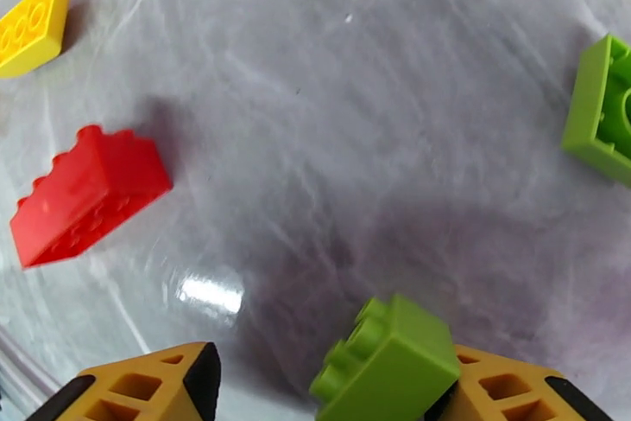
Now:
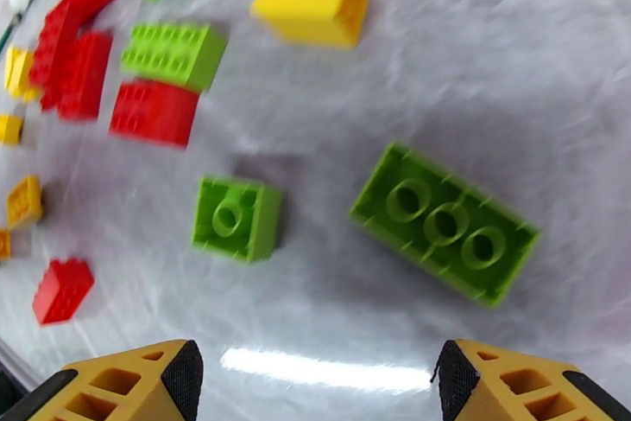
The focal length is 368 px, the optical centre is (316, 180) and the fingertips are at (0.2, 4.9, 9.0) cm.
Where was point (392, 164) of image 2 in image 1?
out of view
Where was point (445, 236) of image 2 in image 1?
out of view
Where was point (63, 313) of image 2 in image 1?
[74, 244]
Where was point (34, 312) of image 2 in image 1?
[14, 239]
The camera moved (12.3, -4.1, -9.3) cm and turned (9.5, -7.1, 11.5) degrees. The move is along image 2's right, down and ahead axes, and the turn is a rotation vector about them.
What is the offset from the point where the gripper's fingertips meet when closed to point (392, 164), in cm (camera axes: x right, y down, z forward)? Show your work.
In image 1: out of view, so can't triangulate
Depth by eye: about 12.9 cm
Right of the camera = (x - centre x) * depth / focal length = (392 - 316) * 12.9 / 368 = 2.7 cm
Down from the camera = (y - centre y) * depth / focal length = (164 - 180) * 12.9 / 368 = -0.6 cm
From the fingertips = (right, down, depth) - fingertips = (2.7, -0.6, 12.9) - (0.2, 4.9, 9.0) = (2.5, -5.5, 3.9) cm
Between the fingers? no
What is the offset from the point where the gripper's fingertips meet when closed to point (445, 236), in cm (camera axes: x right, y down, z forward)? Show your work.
In image 1: out of view, so can't triangulate
Depth by eye: about 12.1 cm
Right of the camera: about 4.5 cm
Down from the camera: about 1.9 cm
From the fingertips = (right, down, depth) - fingertips = (4.5, 1.9, 12.1) - (0.2, 4.9, 9.0) = (4.3, -3.0, 3.1) cm
Between the fingers? no
